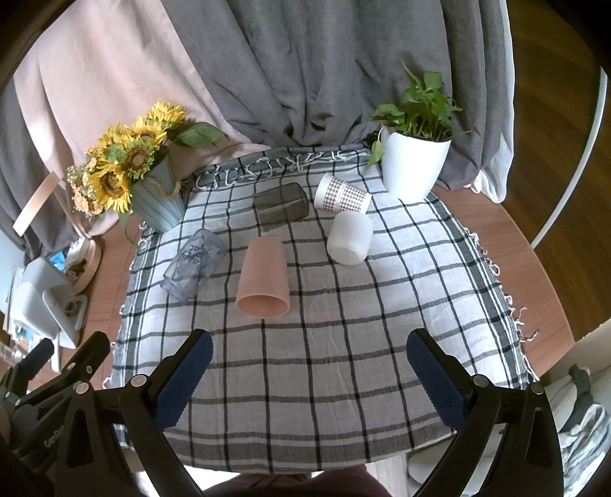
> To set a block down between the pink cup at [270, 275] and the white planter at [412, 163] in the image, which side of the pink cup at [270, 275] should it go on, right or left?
right
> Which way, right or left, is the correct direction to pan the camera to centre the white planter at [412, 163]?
right
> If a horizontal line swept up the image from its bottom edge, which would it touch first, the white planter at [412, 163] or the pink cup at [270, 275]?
the pink cup
